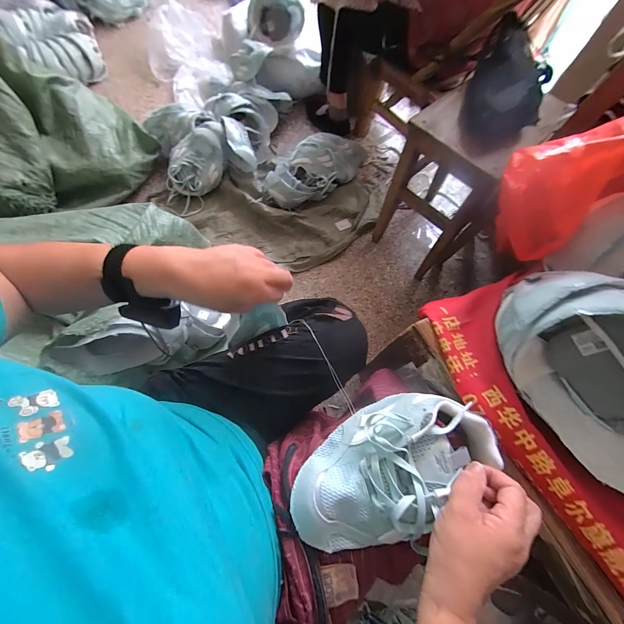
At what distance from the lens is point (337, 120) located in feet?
3.747

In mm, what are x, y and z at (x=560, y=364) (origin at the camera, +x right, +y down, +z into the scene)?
(301, 64, 349)

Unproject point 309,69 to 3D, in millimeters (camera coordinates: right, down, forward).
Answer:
(-9, -916, 1087)

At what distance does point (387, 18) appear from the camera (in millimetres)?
774

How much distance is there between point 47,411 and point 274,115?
1241 millimetres

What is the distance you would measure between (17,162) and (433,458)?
3.994 ft

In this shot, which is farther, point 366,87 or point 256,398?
point 366,87

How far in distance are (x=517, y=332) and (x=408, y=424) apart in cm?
16.1

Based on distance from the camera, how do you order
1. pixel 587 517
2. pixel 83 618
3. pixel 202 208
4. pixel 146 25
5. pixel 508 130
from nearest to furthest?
pixel 83 618 → pixel 587 517 → pixel 508 130 → pixel 202 208 → pixel 146 25

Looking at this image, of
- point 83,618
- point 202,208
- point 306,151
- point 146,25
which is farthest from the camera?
point 146,25

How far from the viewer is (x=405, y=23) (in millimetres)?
752

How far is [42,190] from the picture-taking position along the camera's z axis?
84.0 cm

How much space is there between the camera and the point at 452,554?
0.817ft

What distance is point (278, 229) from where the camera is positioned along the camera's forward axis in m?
0.997

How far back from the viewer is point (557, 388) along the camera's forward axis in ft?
1.134

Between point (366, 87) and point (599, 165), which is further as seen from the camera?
point (366, 87)

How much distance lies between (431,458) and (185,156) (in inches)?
43.37

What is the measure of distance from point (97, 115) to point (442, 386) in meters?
1.305

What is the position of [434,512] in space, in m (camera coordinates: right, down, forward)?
(0.120, 0.197, 0.282)

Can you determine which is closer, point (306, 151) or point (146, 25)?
point (306, 151)

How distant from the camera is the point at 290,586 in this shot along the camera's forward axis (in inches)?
11.55

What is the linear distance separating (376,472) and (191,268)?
29.6 centimetres

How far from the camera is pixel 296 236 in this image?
1.005 metres
